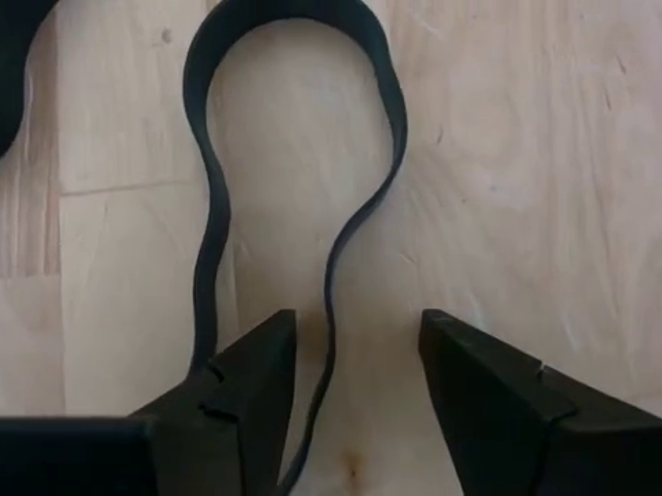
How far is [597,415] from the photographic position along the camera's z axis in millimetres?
58

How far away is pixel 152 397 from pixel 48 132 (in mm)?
76

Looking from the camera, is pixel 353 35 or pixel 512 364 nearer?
pixel 512 364

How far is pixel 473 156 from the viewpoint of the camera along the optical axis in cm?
11.1

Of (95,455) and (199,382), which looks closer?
(95,455)

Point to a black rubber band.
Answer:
(290, 164)

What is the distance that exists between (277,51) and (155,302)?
0.072 meters

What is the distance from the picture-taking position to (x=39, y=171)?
0.382 feet

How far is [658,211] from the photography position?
108 millimetres

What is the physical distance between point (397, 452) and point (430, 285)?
4.0 cm

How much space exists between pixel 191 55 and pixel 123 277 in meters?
0.059

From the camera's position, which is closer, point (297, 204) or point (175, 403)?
point (175, 403)

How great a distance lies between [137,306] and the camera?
0.111m

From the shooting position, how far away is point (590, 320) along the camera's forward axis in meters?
0.106

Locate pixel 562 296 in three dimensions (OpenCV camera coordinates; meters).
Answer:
(0.054, 0.012, 0.107)

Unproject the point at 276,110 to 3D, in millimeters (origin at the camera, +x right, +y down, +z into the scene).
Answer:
(-14, -35, 115)

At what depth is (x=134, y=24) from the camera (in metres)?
0.120

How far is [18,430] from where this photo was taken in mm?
33
